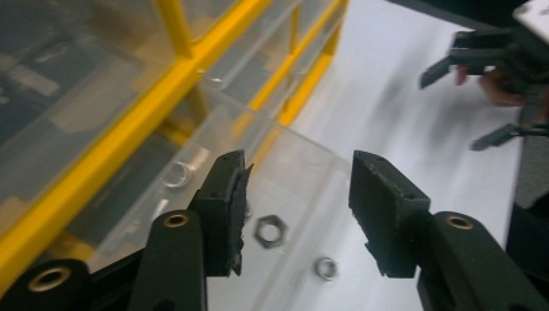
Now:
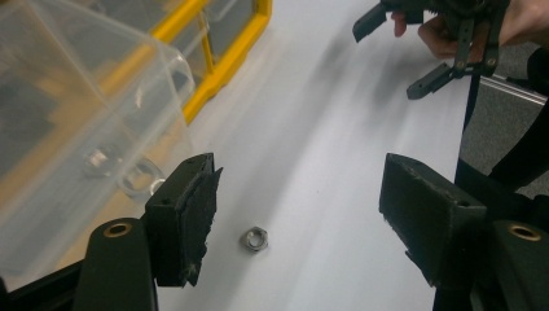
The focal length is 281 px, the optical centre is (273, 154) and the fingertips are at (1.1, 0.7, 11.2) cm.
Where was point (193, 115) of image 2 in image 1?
[266, 152]
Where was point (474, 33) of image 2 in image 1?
[540, 97]
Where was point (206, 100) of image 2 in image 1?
[278, 136]
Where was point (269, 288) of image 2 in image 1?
out of view
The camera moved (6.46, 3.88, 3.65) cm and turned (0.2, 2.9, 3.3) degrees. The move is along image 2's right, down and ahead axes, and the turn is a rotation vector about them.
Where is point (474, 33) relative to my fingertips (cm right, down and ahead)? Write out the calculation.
Match in image 1: (540, 97)
Lens distortion: small
Corrected for the turn = (540, 97) rotated by (-0.2, -2.9, -3.3) degrees = (511, 86)
Parallax in y = 86 - 33 = 53 px
Pixels from centre = 86 - 154 = -68 px
Depth = (focal length * move down - pixels from centre * move ahead) / parallax = (281 * 3.88 - (-68) * 3.65) / 53 = (1090.28 - (-248.2)) / 53 = 1338.48 / 53 = 25.3 cm
Right of the camera ~ 18.3 cm
Down from the camera ~ -11.1 cm
Offset = (right, down, depth) - fingertips = (18.3, -11.1, 25.3) - (1.1, 0.7, 11.2) = (17.2, -11.8, 14.1) cm
Between the fingers? no
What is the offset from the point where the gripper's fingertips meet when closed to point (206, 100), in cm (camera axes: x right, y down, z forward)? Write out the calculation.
Match in image 1: (278, 136)
Lens distortion: small
Corrected for the turn = (278, 136) rotated by (-0.2, -2.9, -3.3) degrees = (263, 137)
Parallax in x = 263 - 206 = 57 px
Pixels from centre = 263 - 273 = -10 px
Depth = (focal length * move right - pixels from centre * move ahead) / parallax = (281 * 6.46 - (-10) * 3.65) / 57 = (1815.26 - (-36.5)) / 57 = 1851.76 / 57 = 32.5 cm
Right of the camera = (x - centre x) * depth / focal length = (206 - 273) * 32.5 / 281 = -7.7 cm
Down from the camera = (y - centre y) * depth / focal length = (100 - 154) * 32.5 / 281 = -6.2 cm
Offset = (right, down, depth) - fingertips = (-7.7, -6.2, 32.5) - (1.1, 0.7, 11.2) = (-8.8, -6.9, 21.3) cm
Between the fingers? no
